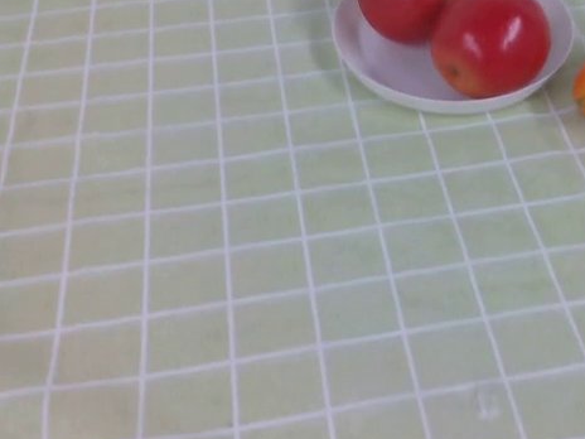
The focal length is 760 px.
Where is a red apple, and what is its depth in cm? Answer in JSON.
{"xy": [491, 42], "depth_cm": 50.5}
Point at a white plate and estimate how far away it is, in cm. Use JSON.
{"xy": [400, 73], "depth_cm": 57.3}
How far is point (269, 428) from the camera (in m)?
0.39
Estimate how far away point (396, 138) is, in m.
0.53
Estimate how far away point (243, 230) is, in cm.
48.2
